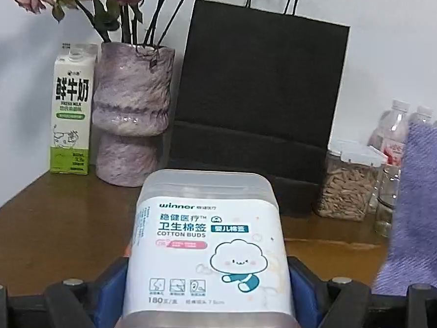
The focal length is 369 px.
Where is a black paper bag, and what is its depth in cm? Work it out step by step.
Position in the image: (261, 96)
Opposite edges: (177, 94), (332, 122)
Span in pixels = sqrt((332 - 177)**2 + (122 - 94)**2) = 158 px
Physical span ~ 25.2 cm
Depth = focal length * physical span / span in pixels = 369 * 25.2 / 158 = 58.9 cm
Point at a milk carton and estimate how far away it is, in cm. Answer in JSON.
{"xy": [72, 111], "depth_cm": 60.5}
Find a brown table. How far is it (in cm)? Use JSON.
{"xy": [55, 219], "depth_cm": 48.2}
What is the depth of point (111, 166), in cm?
62.1
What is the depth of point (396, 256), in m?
0.190
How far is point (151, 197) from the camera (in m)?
0.152
